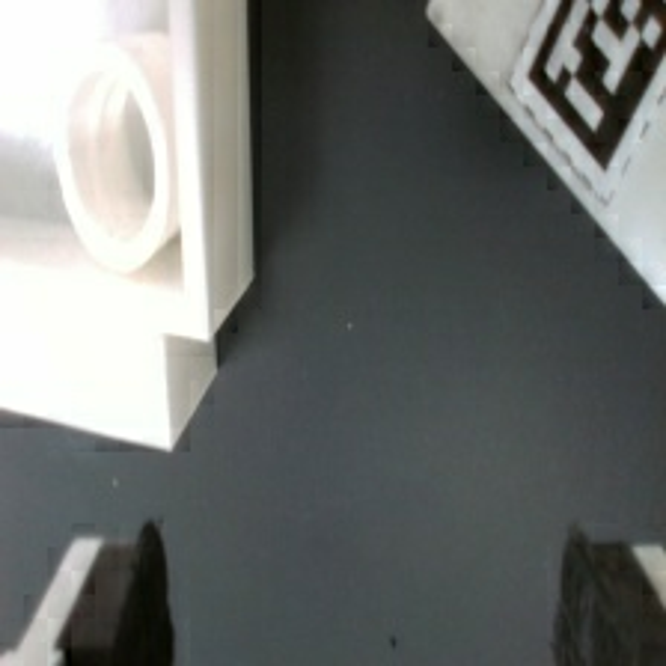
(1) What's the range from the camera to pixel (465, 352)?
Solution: Pixel (465, 352) has a depth from the camera of 0.143 m.
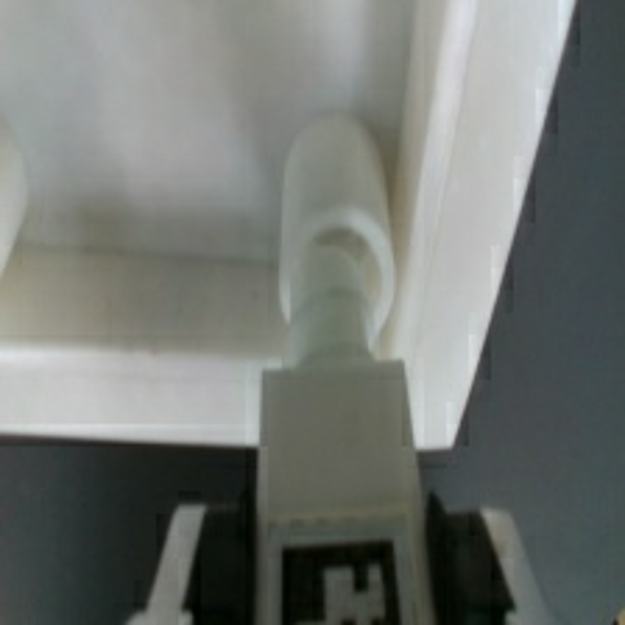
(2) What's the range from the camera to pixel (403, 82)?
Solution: Pixel (403, 82) has a depth from the camera of 0.129 m.
